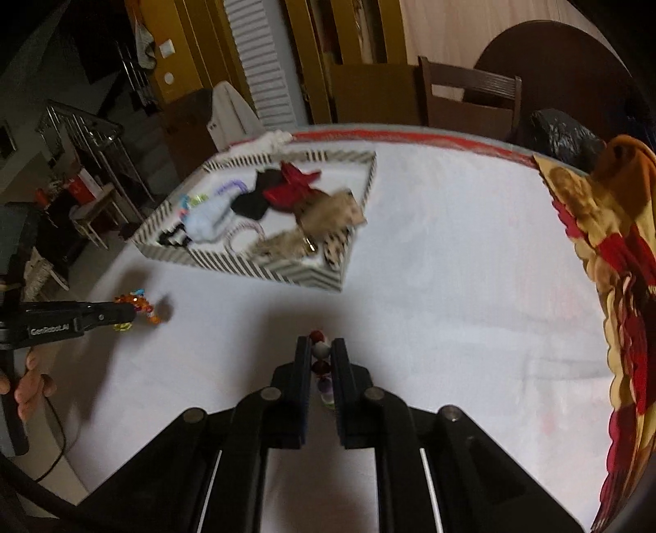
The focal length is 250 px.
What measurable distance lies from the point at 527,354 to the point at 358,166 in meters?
0.334

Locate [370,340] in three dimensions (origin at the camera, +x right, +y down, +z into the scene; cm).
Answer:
(4.5, 5.0, 20.4)

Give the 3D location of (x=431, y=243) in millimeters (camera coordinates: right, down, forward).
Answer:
(127, -41, 255)

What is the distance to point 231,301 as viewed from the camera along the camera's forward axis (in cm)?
25.4

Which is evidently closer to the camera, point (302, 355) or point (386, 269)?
point (302, 355)

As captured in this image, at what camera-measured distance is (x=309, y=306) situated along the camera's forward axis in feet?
0.770

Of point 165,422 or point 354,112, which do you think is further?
point 354,112

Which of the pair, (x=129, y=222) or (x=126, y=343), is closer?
(x=126, y=343)

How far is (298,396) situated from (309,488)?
0.127 m

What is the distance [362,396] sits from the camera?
0.254 ft

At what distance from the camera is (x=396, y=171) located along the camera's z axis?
353 millimetres

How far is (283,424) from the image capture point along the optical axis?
0.230 feet

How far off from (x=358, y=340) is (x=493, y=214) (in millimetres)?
253

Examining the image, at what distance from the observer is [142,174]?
189.1 centimetres

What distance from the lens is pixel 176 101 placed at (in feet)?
2.793

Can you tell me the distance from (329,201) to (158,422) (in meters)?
0.271

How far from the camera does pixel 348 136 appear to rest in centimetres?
47.1
